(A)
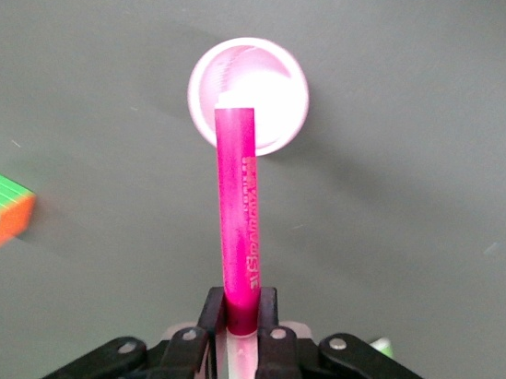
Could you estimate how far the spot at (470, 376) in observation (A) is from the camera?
46.7 cm.
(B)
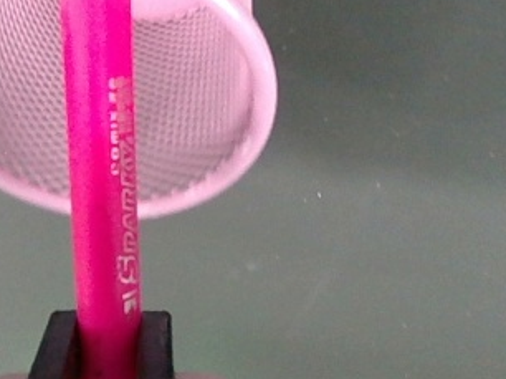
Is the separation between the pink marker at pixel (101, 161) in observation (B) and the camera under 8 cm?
No.
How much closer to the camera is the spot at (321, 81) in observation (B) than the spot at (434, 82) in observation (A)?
6.4 cm.
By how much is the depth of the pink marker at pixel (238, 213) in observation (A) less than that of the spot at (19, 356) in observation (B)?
32.8 cm.
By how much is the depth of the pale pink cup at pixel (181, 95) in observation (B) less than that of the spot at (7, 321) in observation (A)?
34.0 cm.
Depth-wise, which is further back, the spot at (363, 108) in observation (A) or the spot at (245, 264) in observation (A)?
The spot at (363, 108) in observation (A).
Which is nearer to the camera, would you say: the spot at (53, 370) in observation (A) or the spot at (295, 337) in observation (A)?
The spot at (295, 337) in observation (A).
